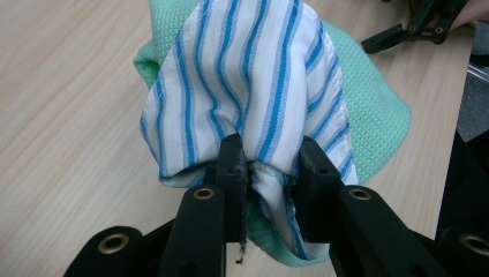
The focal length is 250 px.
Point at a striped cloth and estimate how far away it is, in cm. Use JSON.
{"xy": [248, 82], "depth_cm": 8.9}
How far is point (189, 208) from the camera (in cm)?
6.4
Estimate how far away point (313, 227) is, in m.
0.077
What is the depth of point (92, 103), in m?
0.226
